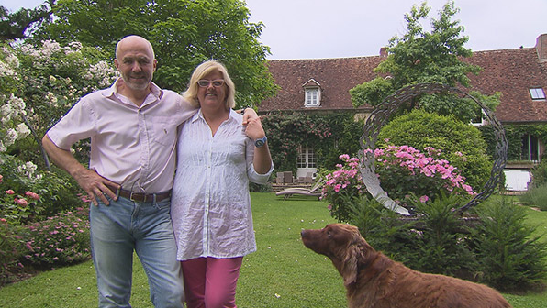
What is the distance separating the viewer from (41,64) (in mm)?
8769

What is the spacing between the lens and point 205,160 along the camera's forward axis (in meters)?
2.62

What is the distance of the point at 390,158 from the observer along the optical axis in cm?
678

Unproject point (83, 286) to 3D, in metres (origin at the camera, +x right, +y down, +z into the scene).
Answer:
(-2.39, 1.66, 5.26)

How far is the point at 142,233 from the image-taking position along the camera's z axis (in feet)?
8.36

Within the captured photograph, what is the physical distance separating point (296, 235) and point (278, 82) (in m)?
20.2

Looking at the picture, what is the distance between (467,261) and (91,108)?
15.5 ft

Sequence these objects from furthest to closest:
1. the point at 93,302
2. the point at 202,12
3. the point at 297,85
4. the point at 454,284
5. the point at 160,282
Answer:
the point at 297,85, the point at 202,12, the point at 93,302, the point at 454,284, the point at 160,282

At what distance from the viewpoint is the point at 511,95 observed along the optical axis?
24672 mm

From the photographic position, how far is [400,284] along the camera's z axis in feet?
10.2

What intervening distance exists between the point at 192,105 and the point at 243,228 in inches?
35.2

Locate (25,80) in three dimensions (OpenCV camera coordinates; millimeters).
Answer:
(-4771, -1420, 8073)

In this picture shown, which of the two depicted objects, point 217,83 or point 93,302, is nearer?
point 217,83

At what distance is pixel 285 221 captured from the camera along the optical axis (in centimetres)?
1060

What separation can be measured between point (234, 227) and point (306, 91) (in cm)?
2403

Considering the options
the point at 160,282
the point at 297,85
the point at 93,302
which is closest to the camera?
the point at 160,282

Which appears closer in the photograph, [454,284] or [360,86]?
[454,284]

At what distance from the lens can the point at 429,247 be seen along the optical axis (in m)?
5.26

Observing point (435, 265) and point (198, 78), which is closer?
point (198, 78)

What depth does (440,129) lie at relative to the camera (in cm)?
1070

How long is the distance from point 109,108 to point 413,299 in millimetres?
2432

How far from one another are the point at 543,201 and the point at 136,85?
598 inches

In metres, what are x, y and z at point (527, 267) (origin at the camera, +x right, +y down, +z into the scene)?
(3.08, 1.38, 5.09)
